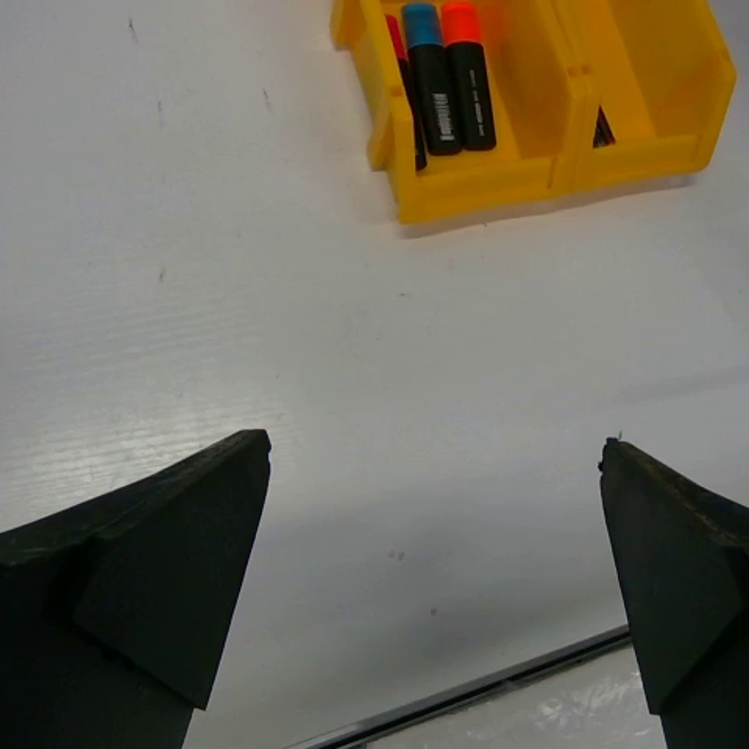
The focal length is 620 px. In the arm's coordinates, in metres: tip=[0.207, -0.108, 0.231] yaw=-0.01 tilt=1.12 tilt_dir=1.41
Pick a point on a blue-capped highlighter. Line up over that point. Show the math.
Blue-capped highlighter: pixel (429, 63)
Spot straight below the gripper: (330, 486)
Gap right in the image: about 0.049 m
Gap up in the image: about 0.282 m
Image right, in the arm's axes = (cos(yaw), sin(yaw)) = (cos(-0.01), sin(-0.01)) = (1.000, -0.010)
Image up, in the arm's axes = (-sin(yaw), cos(yaw)) = (0.010, 1.000)
Move = gap right * image right + gap up * image up = 0.049 * (1.000, -0.010) + 0.282 * (0.010, 1.000) = (0.052, 0.282) m
Target = tip + move = (0.207, -0.108) + (0.052, 0.282) = (0.259, 0.174) m
Distance to move = sqrt(0.052^2 + 0.282^2) = 0.287 m
Already lined up (within 0.02 m)? 0.287 >= 0.02, so no
